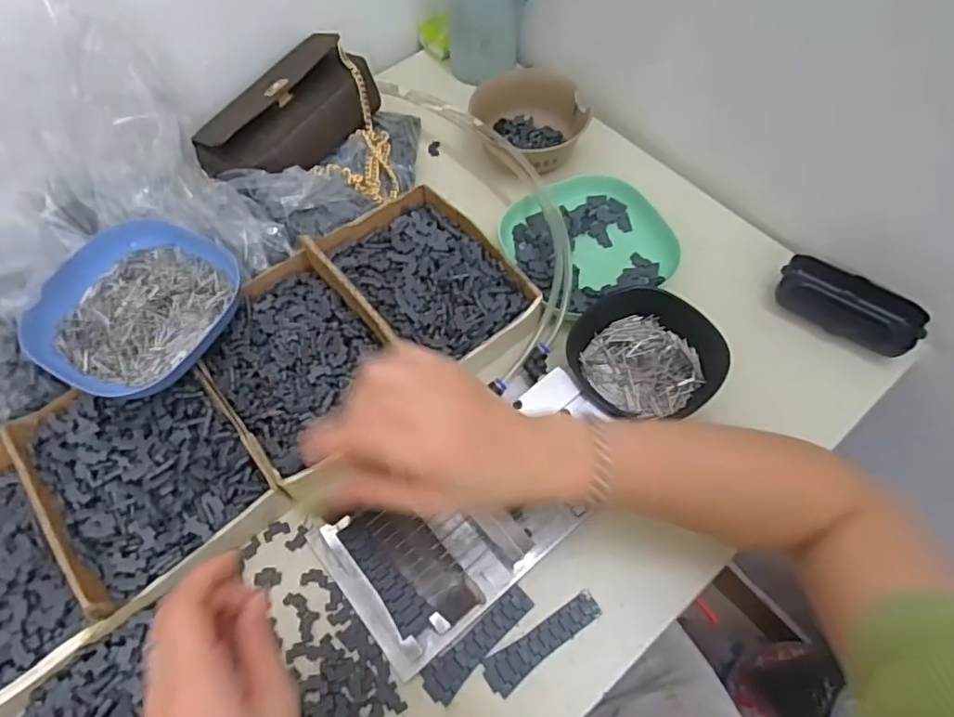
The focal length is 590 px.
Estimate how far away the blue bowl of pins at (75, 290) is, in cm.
45.5
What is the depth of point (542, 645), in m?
0.381
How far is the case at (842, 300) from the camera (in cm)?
49.1
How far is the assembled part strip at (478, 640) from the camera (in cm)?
38.3
